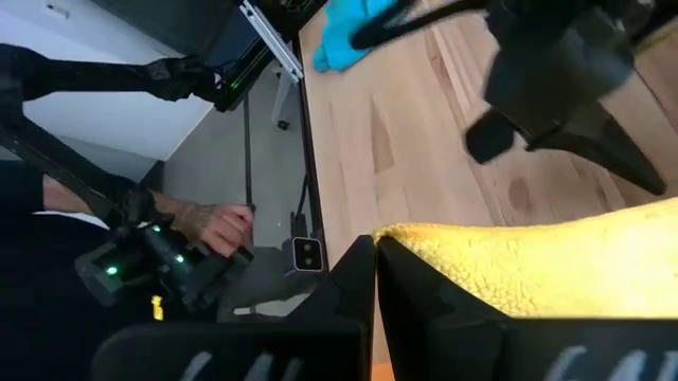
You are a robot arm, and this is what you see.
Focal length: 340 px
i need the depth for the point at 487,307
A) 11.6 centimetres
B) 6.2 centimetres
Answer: B)
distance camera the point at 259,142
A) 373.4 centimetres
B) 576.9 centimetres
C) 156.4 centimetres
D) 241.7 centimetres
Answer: D)
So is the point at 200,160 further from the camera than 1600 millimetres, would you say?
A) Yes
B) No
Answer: A)
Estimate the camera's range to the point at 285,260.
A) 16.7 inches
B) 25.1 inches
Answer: A)
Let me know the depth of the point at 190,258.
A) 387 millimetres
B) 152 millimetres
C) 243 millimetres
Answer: A)
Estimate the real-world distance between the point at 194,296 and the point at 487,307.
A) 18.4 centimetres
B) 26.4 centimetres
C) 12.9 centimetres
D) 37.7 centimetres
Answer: D)
